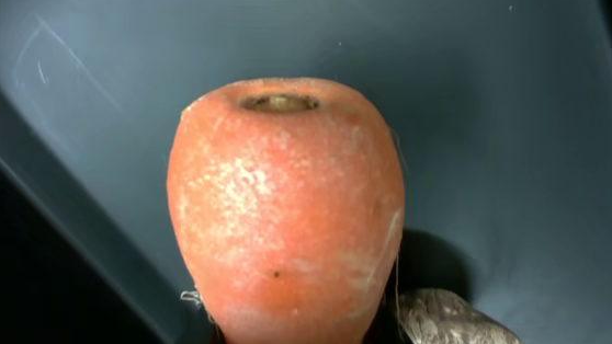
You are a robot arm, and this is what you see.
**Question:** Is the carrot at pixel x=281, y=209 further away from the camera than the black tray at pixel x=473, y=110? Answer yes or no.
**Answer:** no

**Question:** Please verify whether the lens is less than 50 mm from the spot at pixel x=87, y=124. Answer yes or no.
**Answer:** no

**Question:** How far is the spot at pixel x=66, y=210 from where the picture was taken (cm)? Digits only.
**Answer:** 10.9

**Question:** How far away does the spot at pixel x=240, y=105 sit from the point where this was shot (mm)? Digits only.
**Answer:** 70

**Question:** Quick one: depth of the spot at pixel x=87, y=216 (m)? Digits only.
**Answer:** 0.110

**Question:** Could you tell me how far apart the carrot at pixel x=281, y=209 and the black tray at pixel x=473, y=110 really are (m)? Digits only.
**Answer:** 0.068

